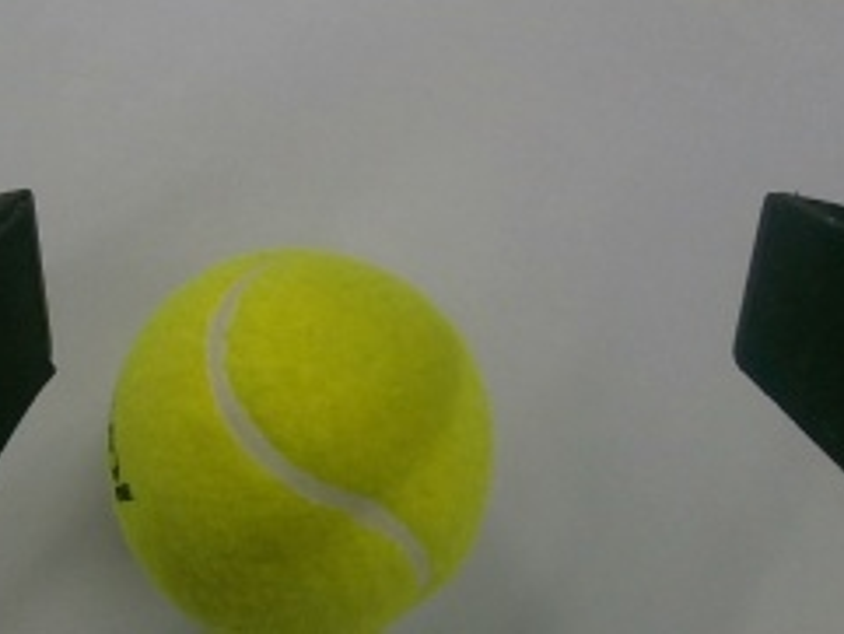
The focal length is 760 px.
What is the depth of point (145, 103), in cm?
19.1
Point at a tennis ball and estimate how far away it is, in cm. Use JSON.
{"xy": [302, 418], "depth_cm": 10.7}
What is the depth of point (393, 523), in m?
0.109
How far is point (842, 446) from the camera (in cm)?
8.4
